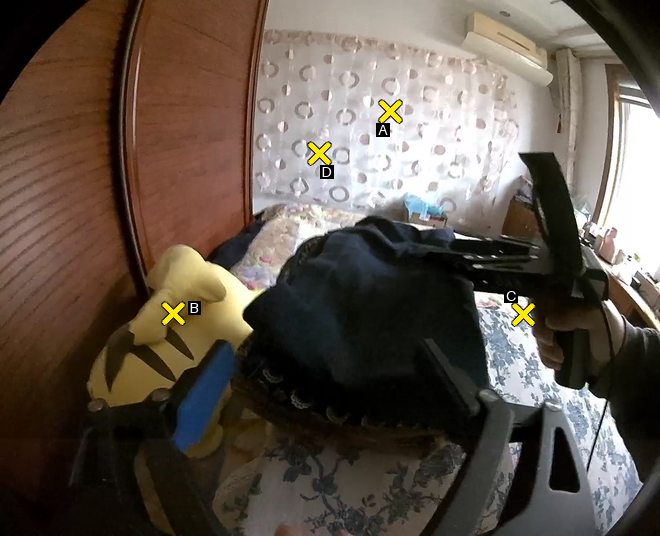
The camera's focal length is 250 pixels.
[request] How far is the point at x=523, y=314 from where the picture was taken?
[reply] 0.3 meters
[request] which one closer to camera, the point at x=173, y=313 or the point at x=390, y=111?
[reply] the point at x=173, y=313
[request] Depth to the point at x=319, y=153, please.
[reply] 1.8 meters
